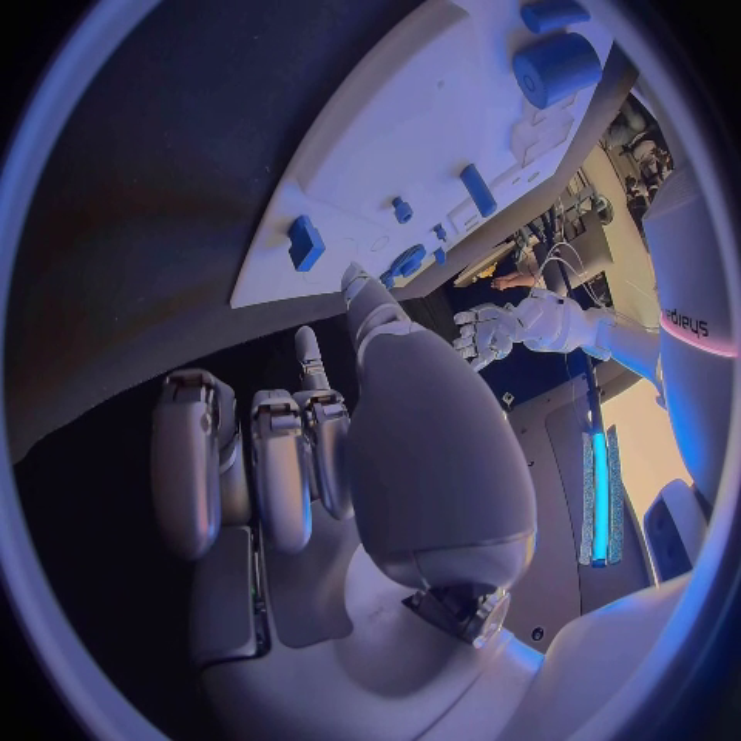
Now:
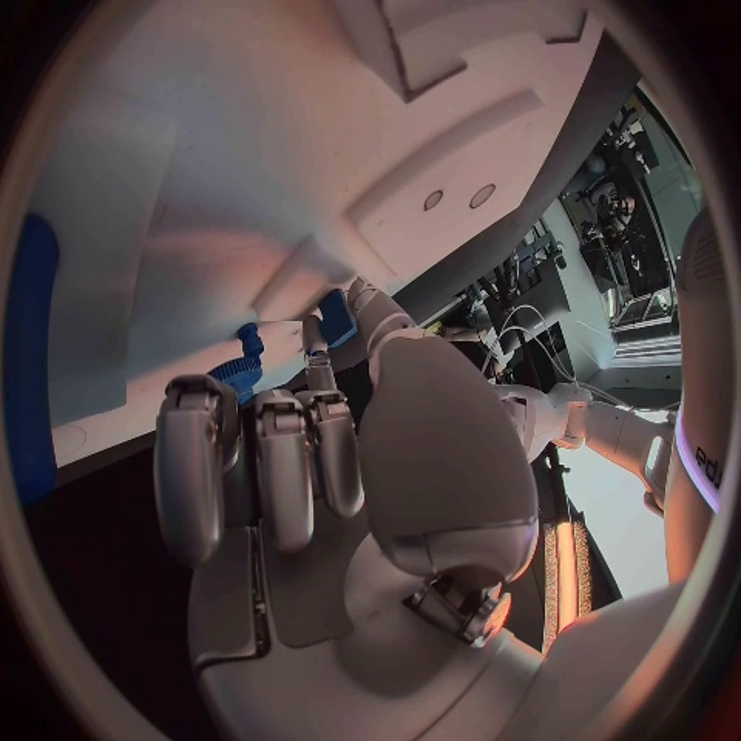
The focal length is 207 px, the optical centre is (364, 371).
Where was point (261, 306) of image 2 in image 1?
[455, 214]
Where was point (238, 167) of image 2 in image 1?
[481, 170]
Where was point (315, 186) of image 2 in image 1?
[488, 176]
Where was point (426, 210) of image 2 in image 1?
[512, 184]
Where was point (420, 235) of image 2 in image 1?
[507, 193]
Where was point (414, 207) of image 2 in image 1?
[509, 184]
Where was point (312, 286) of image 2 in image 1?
[471, 210]
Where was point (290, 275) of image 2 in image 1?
[470, 203]
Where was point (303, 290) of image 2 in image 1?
[468, 211]
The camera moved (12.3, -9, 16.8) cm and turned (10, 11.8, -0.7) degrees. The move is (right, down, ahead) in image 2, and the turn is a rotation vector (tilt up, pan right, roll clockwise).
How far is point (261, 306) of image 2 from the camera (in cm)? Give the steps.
Same point in image 1: (455, 214)
Lens distortion: too large to triangulate
Estimated depth ≈ 10.2 cm
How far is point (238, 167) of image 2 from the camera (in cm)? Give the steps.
Same point in image 1: (481, 170)
Lens distortion: too large to triangulate
Estimated depth ≈ 4.2 cm
